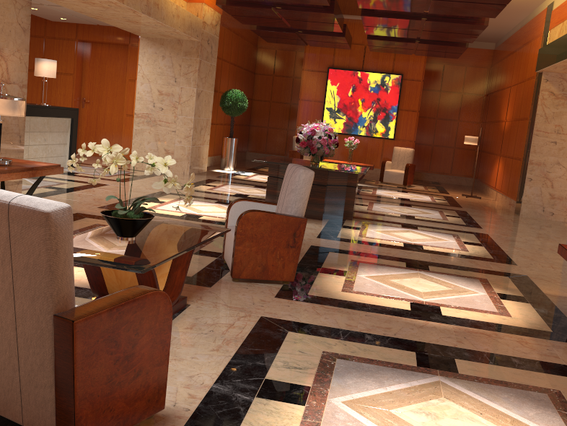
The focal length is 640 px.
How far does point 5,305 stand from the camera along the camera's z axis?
7.74 feet

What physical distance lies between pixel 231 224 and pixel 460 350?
2.36 m

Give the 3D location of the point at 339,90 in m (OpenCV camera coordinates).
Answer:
(1.50, -3.28, 17.17)

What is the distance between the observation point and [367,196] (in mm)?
12902

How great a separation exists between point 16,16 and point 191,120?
19.8 ft

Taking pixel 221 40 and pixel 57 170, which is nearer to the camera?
pixel 57 170

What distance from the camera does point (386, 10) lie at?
11.0 meters

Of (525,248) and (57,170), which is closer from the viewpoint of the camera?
(57,170)

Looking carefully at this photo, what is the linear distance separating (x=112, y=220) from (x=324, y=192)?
17.6 feet

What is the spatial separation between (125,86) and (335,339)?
40.5 ft

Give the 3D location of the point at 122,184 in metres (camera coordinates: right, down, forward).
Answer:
(-2.69, -0.48, 10.60)

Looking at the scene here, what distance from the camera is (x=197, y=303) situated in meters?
4.48

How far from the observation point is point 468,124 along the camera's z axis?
18.9 meters

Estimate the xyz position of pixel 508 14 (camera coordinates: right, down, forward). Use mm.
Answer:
(4977, -4405, 14236)

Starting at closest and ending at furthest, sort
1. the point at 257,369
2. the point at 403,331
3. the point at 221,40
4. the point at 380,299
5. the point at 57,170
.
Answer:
the point at 257,369 < the point at 403,331 < the point at 380,299 < the point at 57,170 < the point at 221,40

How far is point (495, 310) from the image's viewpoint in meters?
5.22

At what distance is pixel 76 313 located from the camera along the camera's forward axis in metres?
2.26

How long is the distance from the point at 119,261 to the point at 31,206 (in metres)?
1.26

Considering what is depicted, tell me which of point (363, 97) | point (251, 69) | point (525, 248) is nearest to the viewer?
point (525, 248)

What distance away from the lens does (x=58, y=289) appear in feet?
7.33

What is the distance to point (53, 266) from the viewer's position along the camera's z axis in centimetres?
220

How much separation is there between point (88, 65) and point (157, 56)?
291 cm

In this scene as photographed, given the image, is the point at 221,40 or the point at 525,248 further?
the point at 221,40
